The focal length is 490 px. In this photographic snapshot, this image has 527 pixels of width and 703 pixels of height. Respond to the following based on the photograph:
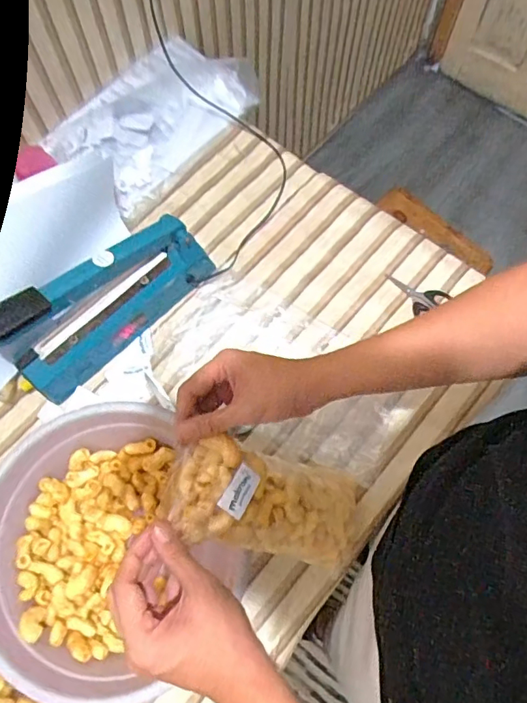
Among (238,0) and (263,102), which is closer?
(238,0)

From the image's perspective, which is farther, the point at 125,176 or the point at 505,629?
the point at 125,176

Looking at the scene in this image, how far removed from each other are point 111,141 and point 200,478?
622 mm

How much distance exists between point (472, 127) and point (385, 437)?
162.9 cm

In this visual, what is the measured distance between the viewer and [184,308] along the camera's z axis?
0.735 metres

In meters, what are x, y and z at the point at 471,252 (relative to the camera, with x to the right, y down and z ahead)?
(0.493, -0.235, 1.171)

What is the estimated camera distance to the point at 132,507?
0.618 meters

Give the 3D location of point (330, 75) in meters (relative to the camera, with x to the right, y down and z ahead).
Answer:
(0.205, -0.846, 1.518)

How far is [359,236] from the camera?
0.788m

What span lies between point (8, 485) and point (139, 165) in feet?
1.710

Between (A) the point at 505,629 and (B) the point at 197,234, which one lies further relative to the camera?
(B) the point at 197,234

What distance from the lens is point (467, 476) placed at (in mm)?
437

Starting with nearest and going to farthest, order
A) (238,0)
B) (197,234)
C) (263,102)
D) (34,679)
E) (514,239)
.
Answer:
(34,679) < (197,234) < (238,0) < (263,102) < (514,239)

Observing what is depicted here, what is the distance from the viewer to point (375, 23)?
1.499 m

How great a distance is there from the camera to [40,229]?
27.26 inches

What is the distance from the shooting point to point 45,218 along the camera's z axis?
68.8cm

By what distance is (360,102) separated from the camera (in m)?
1.790

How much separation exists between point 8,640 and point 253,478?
0.323 meters

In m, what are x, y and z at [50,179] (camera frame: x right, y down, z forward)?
(-0.288, -0.233, 0.670)

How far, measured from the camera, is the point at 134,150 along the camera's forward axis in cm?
80.5

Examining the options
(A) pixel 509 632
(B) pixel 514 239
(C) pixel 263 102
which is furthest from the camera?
(B) pixel 514 239

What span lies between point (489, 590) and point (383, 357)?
20.5 centimetres
